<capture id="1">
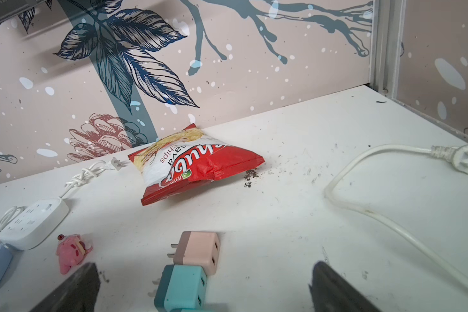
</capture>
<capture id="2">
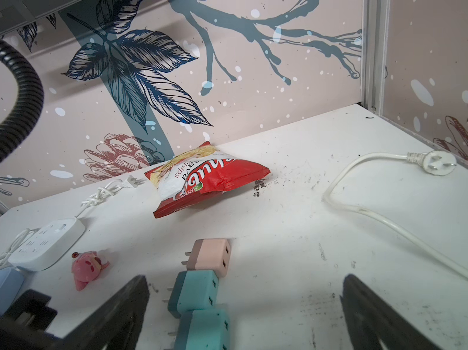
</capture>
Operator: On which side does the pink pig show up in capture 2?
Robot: left
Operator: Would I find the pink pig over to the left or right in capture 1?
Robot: left
